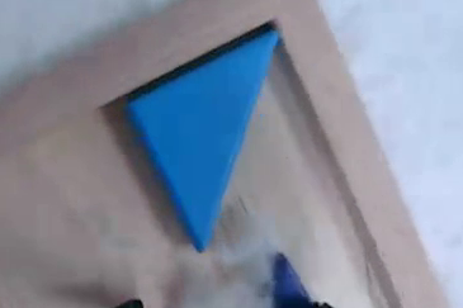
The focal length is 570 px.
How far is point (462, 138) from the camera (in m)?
0.13
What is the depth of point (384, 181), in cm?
12.5
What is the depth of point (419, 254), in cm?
13.0
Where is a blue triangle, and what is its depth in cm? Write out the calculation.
Location: (190, 118)
Edge pixels: (128, 103), (241, 142)
Size in pixels = √((241 − 128)² + (142 − 103)²) = 120 px
Physical size ≈ 2.4 cm
Depth = focal length × physical size ÷ size in pixels = 570 × 2.4 ÷ 120 = 11.4 cm
